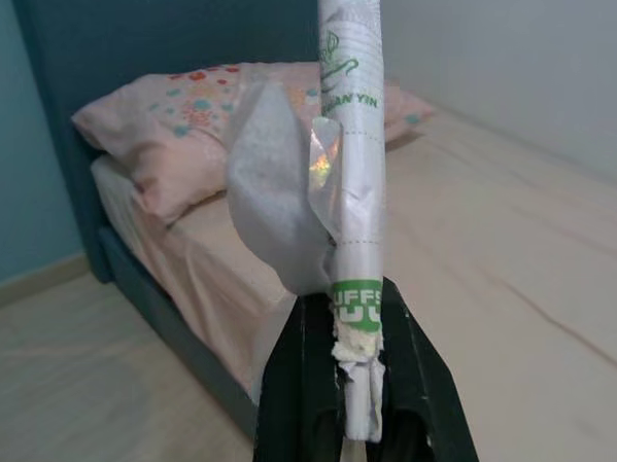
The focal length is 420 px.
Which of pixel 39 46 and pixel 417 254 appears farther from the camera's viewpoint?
pixel 39 46

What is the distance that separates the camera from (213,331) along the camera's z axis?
0.68 metres

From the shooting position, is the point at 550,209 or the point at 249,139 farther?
the point at 550,209

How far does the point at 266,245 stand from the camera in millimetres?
87

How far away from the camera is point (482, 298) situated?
0.60 m

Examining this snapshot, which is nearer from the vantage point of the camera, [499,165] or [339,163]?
[339,163]

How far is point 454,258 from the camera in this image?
0.68 m

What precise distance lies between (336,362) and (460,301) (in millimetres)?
572

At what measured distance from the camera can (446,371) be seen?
6.9 centimetres

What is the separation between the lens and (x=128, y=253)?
3.073ft

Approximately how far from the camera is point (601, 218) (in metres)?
0.83

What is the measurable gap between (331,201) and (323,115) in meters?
0.02

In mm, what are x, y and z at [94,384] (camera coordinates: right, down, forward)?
(-464, 332, 900)

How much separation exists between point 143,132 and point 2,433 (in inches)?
25.67

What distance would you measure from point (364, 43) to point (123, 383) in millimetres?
996

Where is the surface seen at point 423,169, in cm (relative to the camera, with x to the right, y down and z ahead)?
(24.1, -13.0, 88.8)

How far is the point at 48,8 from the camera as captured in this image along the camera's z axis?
2.573 feet
